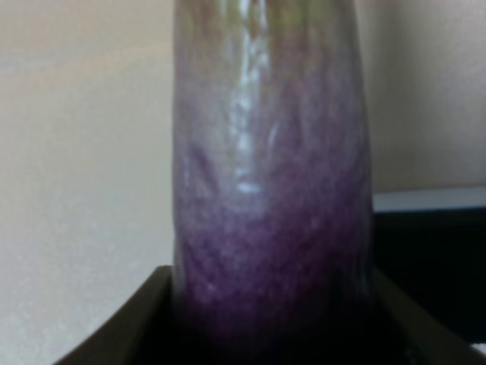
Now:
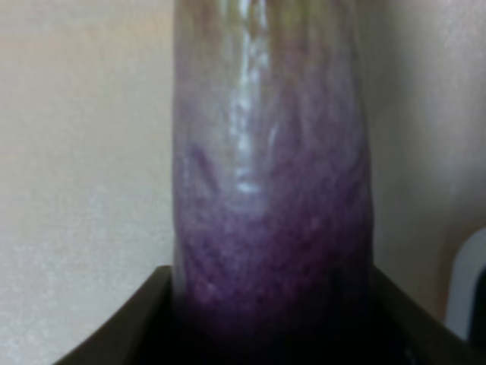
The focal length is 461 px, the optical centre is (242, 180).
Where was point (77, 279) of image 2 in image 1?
[41, 263]
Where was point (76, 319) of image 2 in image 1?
[43, 295]
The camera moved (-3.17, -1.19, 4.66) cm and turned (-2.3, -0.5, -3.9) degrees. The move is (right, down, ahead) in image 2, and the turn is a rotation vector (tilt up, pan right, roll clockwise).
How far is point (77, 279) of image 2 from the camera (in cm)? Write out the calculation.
Same point in image 1: (41, 263)
Lens distortion: small
Corrected for the turn = (41, 263) rotated by (2.3, 0.5, 3.9) degrees = (42, 230)
Shift in y = 230 − 279 = -49 px
Pixels from centre = 230 − 180 = 50 px
Depth = (focal length × move down − pixels from centre × move ahead) ÷ shift = (461 × (-1.19) − 50 × 4.66) ÷ (-49) = (-548.59 − 233) ÷ (-49) = -781.59 ÷ (-49) = 16.0 cm
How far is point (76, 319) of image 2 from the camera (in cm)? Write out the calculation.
Same point in image 1: (43, 295)
Lens distortion: small
Corrected for the turn = (43, 295) rotated by (2.3, 0.5, 3.9) degrees = (43, 262)
Shift in y = 262 − 319 = -57 px
Pixels from centre = 262 − 180 = 82 px
Depth = (focal length × move down − pixels from centre × move ahead) ÷ shift = (461 × (-1.19) − 82 × 4.66) ÷ (-57) = (-548.59 − 382.12) ÷ (-57) = -930.71 ÷ (-57) = 16.3 cm
